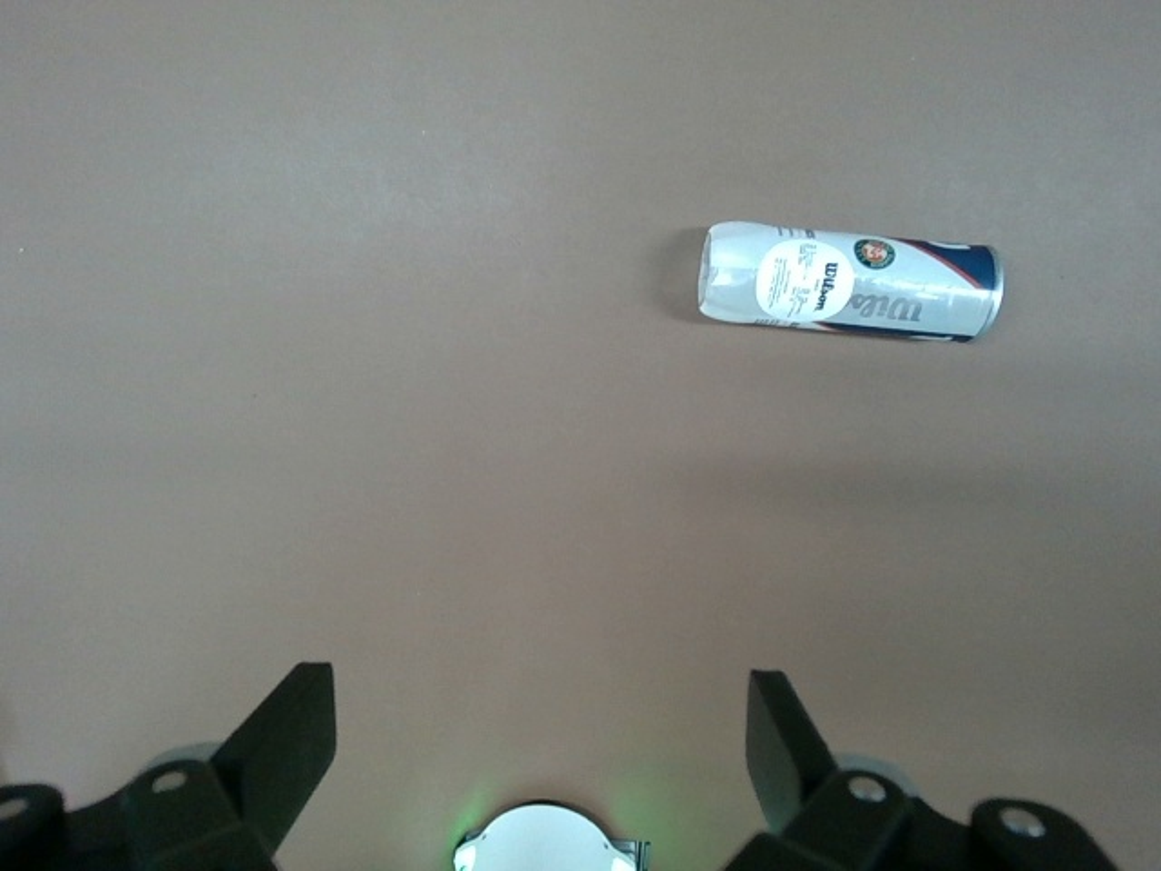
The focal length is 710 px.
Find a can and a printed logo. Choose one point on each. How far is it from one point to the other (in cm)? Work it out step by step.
Can: pixel (771, 276), depth ~ 50.8 cm
Printed logo: pixel (877, 254), depth ~ 50.8 cm
Gap in the image plane ~ 7.9 cm
Depth gap = 50.8 - 50.8 = 0.0 cm
Total distance = sqrt(gap in the image plane**2 + depth gap**2) = sqrt(7.9**2 + 0.0**2) = 7.9 cm
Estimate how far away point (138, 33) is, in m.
0.557
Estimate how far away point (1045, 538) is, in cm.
62.5
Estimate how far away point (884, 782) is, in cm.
10.5
